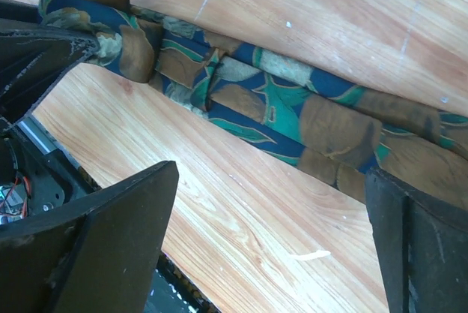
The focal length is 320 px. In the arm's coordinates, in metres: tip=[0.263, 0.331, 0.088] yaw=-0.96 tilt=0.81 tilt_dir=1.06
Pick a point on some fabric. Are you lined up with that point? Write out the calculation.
Fabric: at (338, 128)
Going straight down, the gripper lands at: (313, 144)
Gap right in the image ≈ 0.017 m
Gap up in the image ≈ 0.012 m
Image right, in the arm's axes = (cos(yaw), sin(yaw)) = (cos(-0.96), sin(-0.96)) = (0.574, -0.819)
Image up, in the arm's axes = (-sin(yaw), cos(yaw)) = (0.819, 0.574)
Move = gap right × image right + gap up × image up = 0.017 × (0.574, -0.819) + 0.012 × (0.819, 0.574) = (0.020, -0.007) m
Target = tip + move = (0.263, 0.331) + (0.020, -0.007) = (0.283, 0.324) m
Distance to move = √(0.020² + (-0.007)²) = 0.021 m
Lined up (within 0.02 m)? 0.021 ≥ 0.02, so no
